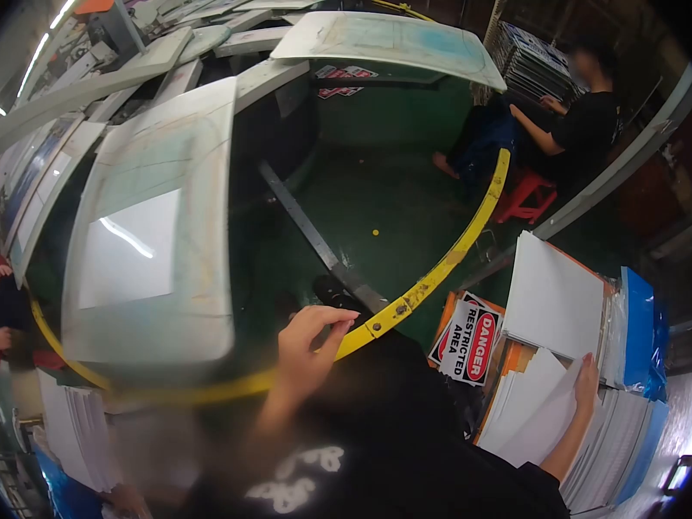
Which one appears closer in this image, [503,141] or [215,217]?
[215,217]

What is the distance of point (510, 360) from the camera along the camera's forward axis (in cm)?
47.5

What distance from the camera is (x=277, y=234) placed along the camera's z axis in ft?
4.139

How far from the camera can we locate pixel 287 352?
26.2 centimetres

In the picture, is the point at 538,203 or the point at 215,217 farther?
the point at 538,203

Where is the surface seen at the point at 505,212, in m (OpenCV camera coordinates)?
(0.936, -0.280, 1.340)

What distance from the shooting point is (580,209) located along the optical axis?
388 mm

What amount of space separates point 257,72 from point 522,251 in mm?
1014

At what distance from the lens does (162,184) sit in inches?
20.84

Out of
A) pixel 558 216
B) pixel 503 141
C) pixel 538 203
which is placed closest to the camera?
pixel 558 216

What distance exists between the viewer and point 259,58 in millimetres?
1420

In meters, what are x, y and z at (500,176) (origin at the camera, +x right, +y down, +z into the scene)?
(0.491, -0.262, 0.710)

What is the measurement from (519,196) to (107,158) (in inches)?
75.25

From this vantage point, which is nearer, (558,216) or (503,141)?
(558,216)

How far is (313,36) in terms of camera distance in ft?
2.446

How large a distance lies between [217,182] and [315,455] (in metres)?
0.532

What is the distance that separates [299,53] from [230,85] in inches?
10.32

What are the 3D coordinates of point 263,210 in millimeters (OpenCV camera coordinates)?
(-379, -226, 1175)

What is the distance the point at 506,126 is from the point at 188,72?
1275mm

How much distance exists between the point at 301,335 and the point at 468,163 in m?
1.062

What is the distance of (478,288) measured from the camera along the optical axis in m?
1.188

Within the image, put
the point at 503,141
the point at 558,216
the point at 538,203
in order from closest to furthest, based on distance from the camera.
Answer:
the point at 558,216 → the point at 503,141 → the point at 538,203

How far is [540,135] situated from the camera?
2.513 ft
